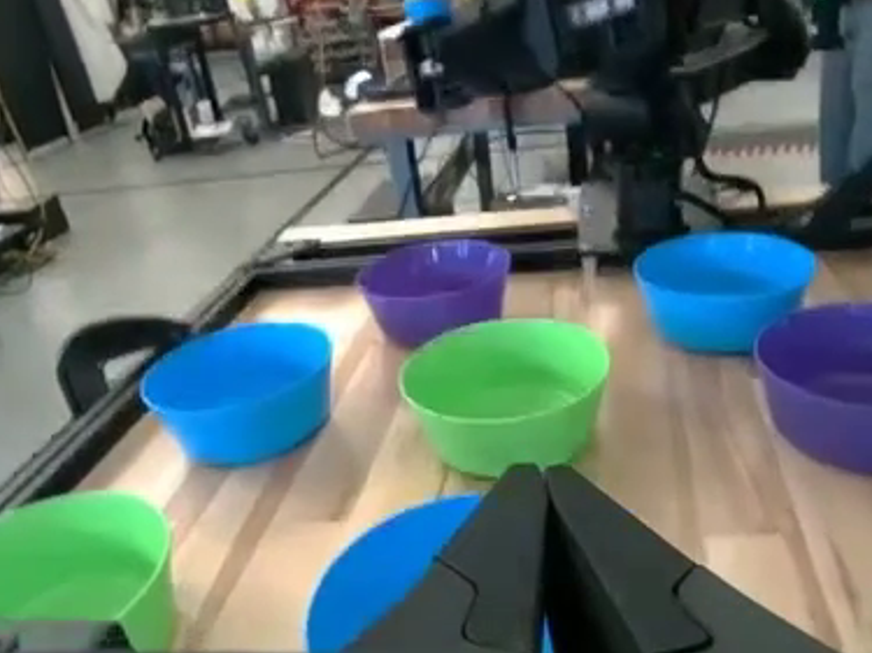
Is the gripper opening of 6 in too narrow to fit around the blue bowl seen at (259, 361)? No
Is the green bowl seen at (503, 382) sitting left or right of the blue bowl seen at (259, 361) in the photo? Right
